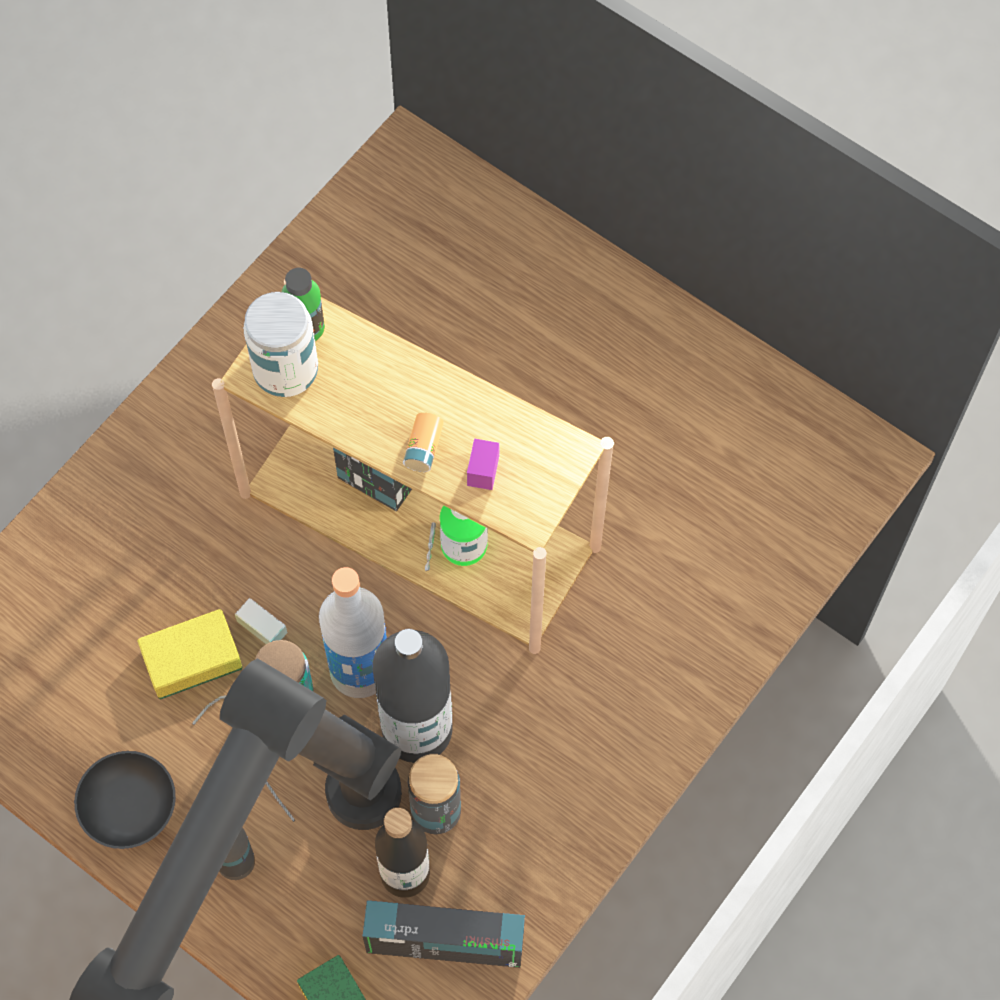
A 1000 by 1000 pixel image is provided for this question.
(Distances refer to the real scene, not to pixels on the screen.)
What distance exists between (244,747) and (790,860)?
0.785m

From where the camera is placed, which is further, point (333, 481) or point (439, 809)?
point (333, 481)

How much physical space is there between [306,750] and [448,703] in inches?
14.92

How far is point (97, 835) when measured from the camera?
8.572ft

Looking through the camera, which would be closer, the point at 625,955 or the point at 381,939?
the point at 381,939

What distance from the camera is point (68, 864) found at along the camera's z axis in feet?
10.975

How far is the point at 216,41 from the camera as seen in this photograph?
3976mm

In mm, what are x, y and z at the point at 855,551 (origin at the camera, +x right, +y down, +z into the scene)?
(459, 66, 2789)

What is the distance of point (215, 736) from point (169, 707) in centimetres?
7.0

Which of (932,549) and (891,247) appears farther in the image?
(932,549)

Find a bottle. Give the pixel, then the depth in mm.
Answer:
[351, 634], 2521 mm

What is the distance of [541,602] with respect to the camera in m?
2.572

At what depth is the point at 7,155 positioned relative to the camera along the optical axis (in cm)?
387.3

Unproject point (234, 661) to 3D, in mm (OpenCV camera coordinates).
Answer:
(-330, 201, 2685)

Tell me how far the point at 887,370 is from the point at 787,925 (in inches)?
38.82

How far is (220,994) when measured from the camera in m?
3.265

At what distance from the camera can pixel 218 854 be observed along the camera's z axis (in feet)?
6.849

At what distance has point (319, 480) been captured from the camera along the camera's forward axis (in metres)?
2.818
